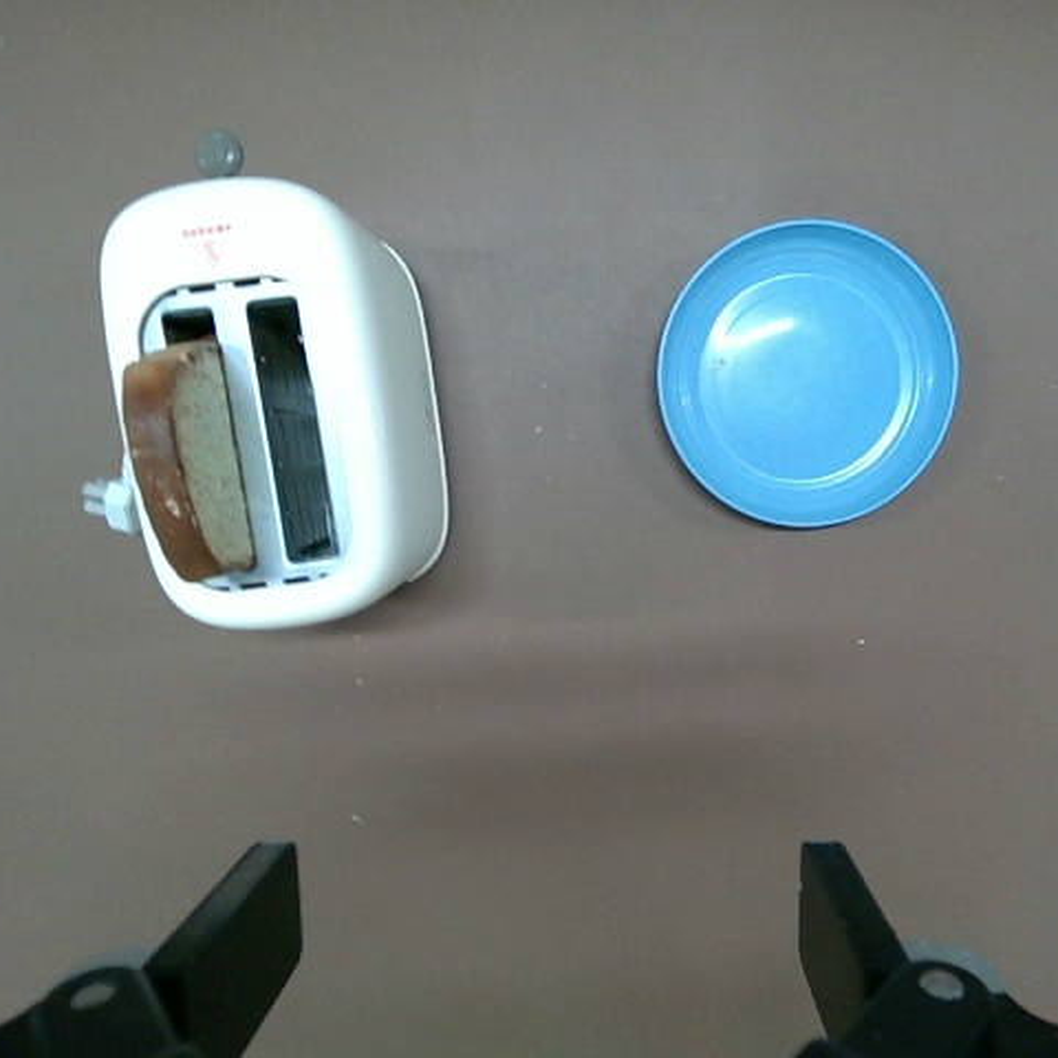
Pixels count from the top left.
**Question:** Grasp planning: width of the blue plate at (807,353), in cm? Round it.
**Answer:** Around 20 centimeters across.

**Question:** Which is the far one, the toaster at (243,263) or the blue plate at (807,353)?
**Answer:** I think the blue plate.

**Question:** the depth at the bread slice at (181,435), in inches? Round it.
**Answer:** It's about 14 inches away.

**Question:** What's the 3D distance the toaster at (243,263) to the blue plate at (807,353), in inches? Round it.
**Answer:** Looks like 14 inches.

